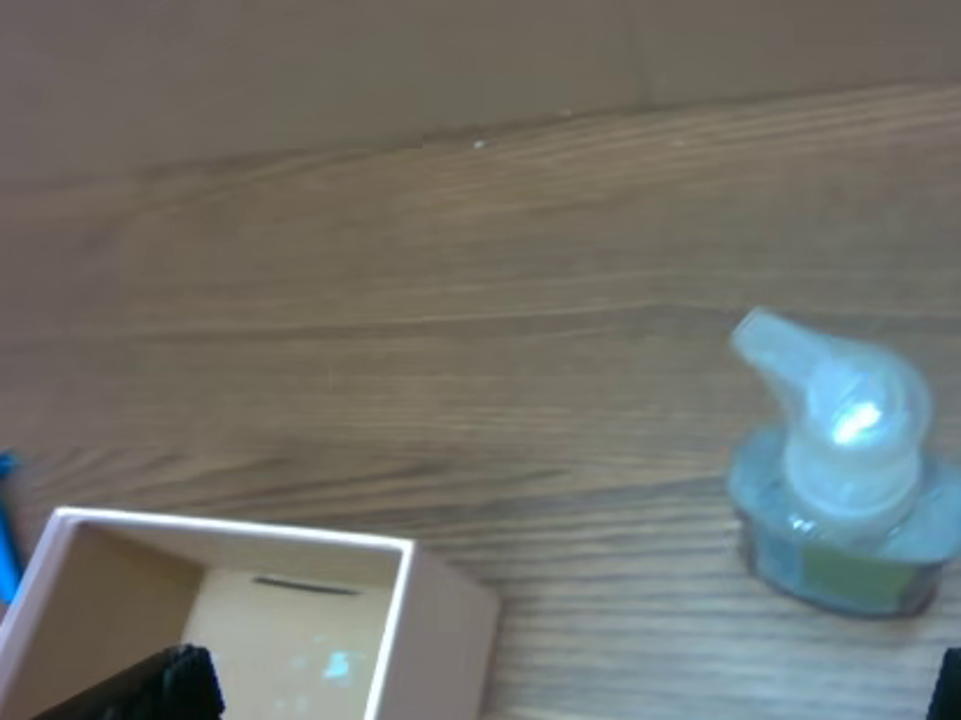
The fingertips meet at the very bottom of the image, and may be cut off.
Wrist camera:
Operator: Looking at the gripper, is the bottle off to its left or its right?
Options: left | right
Robot: right
Operator: How far forward along the approach axis does the bottle sit relative to the gripper's fingertips?
Options: 3.3 inches | 2.2 inches | 7.3 inches | 4.9 inches
Robot: 4.9 inches
